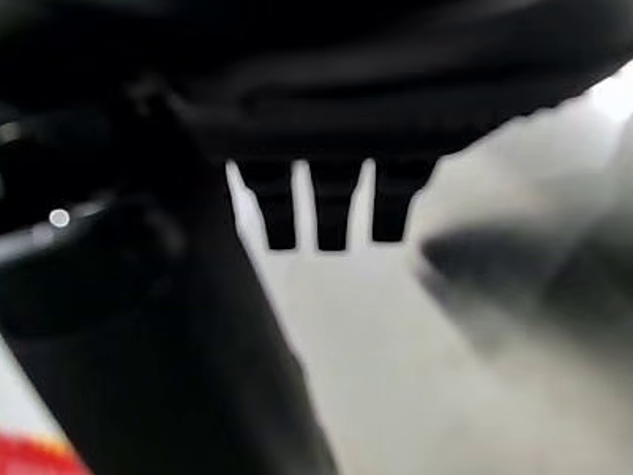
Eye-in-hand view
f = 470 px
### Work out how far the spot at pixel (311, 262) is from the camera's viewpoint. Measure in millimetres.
240 millimetres.

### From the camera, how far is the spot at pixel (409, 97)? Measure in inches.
2.4 inches.

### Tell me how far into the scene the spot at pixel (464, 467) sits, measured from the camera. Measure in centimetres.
14.0 centimetres.

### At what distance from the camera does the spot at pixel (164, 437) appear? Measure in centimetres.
7.2 centimetres.

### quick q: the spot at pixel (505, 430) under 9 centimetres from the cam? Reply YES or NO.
NO.

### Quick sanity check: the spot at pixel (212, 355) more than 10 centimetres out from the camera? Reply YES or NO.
NO.

